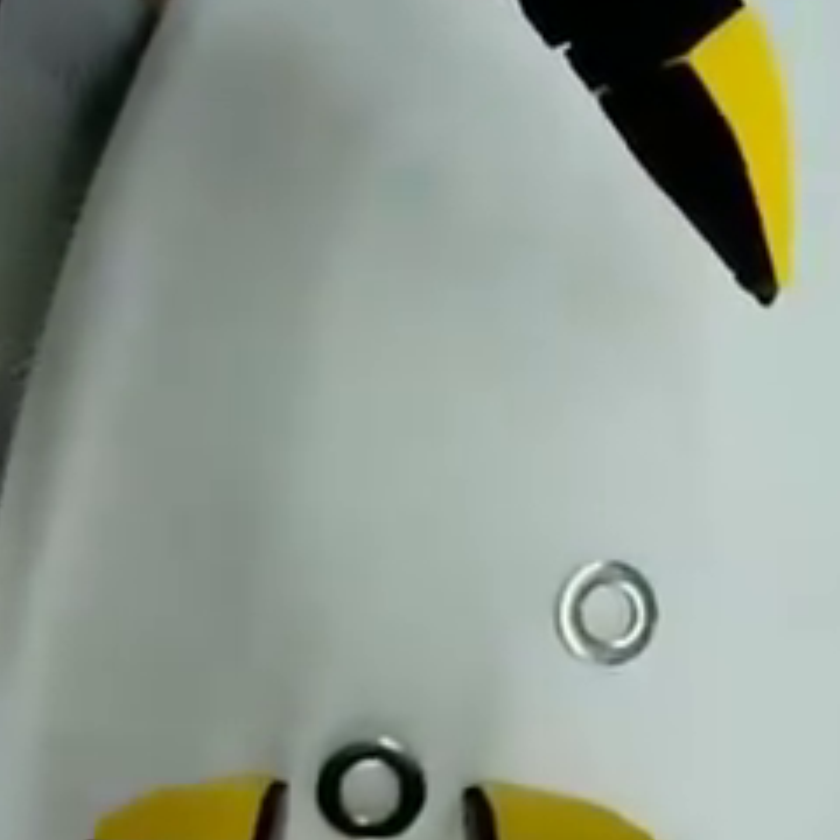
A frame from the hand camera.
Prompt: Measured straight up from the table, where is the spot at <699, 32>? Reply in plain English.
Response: The spot at <699, 32> is 6.3 centimetres above the table.

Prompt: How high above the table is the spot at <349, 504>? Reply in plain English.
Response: Relative to the table, the height of the spot at <349, 504> is 0.0 centimetres.

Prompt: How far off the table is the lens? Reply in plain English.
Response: The lens's height over the table is 13.6 centimetres.

